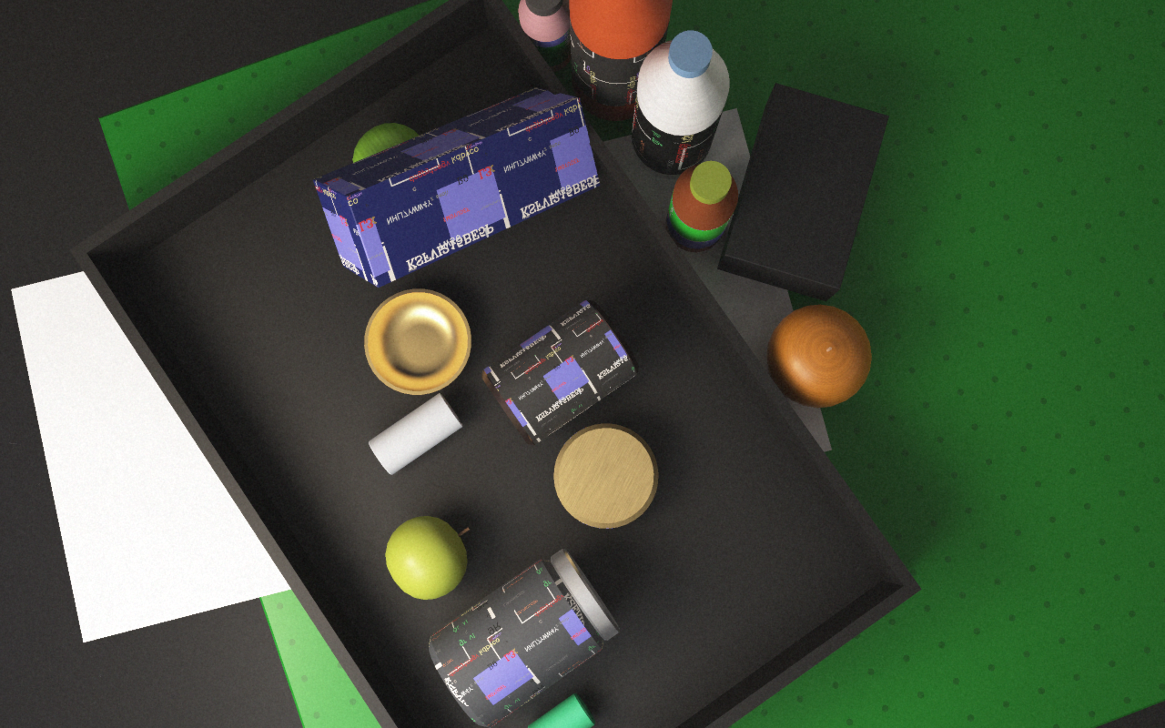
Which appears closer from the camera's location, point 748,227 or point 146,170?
point 748,227

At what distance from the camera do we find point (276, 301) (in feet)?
3.502

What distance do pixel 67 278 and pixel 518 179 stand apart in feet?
1.334

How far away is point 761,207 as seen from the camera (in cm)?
101.7

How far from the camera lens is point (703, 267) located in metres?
1.073

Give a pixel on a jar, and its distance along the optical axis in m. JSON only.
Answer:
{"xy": [521, 639], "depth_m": 0.949}

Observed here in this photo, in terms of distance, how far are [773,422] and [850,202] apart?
7.50 inches

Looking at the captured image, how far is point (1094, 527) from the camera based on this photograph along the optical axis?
3.439 feet

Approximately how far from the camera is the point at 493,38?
1.094 m

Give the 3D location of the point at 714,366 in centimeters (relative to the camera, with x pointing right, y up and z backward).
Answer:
(11.1, -0.2, -106.0)

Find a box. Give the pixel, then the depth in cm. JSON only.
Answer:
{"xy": [458, 184], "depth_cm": 95.6}

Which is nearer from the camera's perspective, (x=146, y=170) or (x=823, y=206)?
(x=823, y=206)

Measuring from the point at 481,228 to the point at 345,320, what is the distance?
0.165 metres

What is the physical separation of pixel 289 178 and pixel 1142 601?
80.1cm

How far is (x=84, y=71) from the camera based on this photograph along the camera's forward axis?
69.13 inches

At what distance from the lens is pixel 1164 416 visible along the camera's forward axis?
1.059 m

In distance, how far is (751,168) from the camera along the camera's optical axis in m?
1.020

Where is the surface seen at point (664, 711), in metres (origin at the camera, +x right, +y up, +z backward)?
(0.067, -0.284, -1.027)
